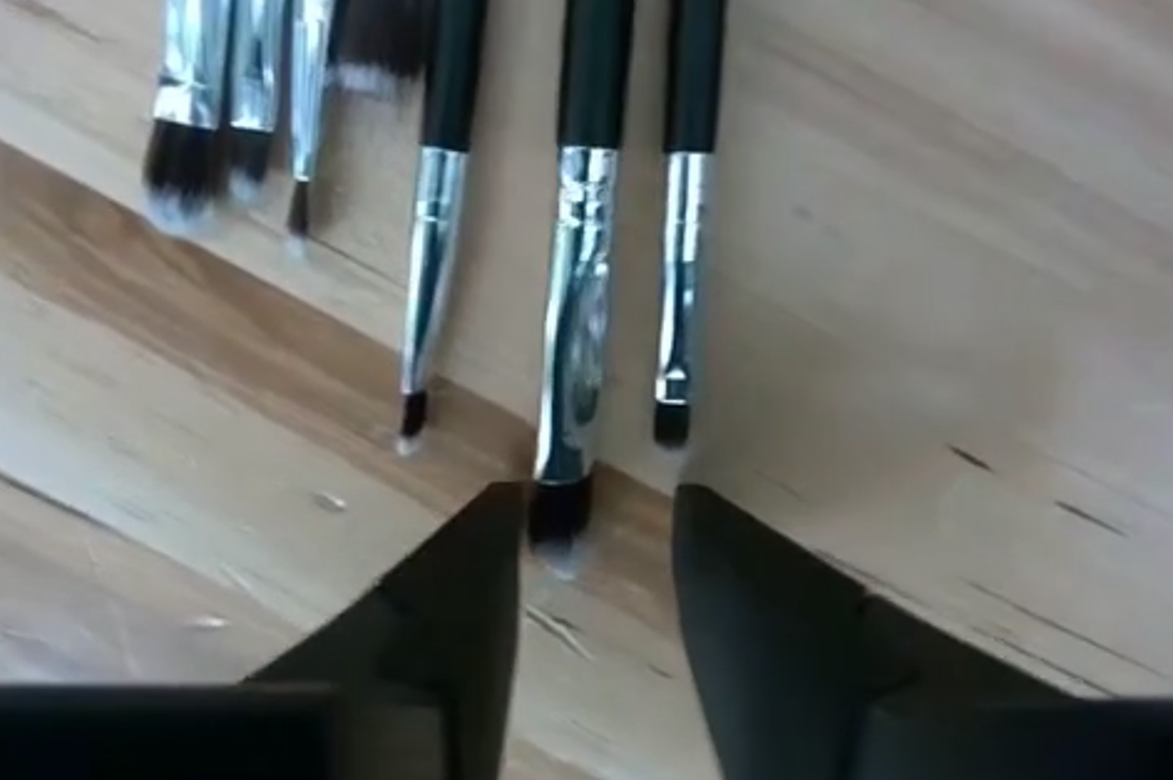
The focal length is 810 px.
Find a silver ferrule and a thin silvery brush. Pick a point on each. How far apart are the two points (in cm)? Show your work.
Silver ferrule: at (585, 214), depth ≈ 9.4 cm
Thin silvery brush: at (197, 192), depth ≈ 9.9 cm
Difference in the image plane ≈ 4.8 cm
Depth difference = 9.9 - 9.4 = 0.5 cm
Total distance = √(difference in the image plane² + depth difference²) = √(4.8² + 0.5²) = 4.8 cm
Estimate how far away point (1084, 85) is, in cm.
9.1
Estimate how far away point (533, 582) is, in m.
0.11
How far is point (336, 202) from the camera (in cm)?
10.1
